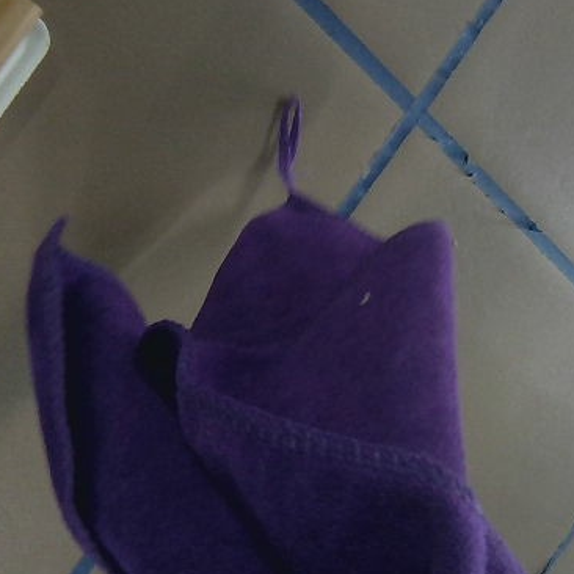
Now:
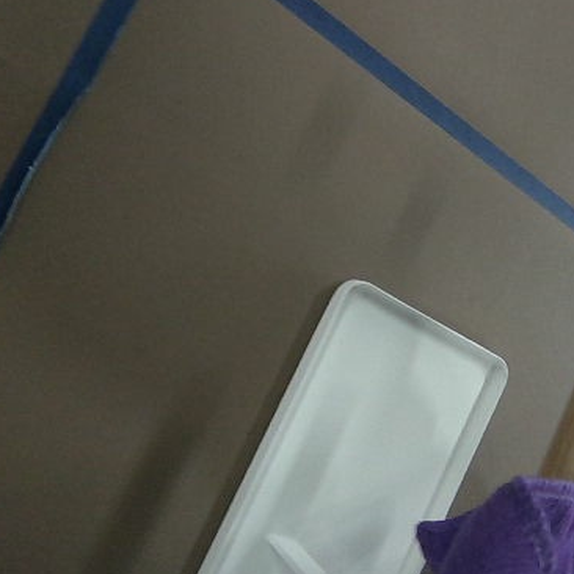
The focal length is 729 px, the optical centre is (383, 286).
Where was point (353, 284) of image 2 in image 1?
out of view
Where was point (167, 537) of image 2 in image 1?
out of view
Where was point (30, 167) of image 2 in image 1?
out of view
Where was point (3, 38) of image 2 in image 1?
out of view
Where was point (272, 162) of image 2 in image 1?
out of view
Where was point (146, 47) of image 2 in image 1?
out of view
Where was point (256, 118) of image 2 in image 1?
out of view
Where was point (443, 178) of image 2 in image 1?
out of view
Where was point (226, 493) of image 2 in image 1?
out of view
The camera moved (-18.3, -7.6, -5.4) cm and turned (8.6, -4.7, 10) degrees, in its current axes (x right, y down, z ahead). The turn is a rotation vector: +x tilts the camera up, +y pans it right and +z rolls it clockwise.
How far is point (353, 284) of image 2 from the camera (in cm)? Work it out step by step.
Same point in image 1: out of view, so can't triangulate
Depth ≈ 32.7 cm
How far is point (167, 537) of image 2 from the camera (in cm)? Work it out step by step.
Same point in image 1: out of view, so can't triangulate
Depth ≈ 30.8 cm
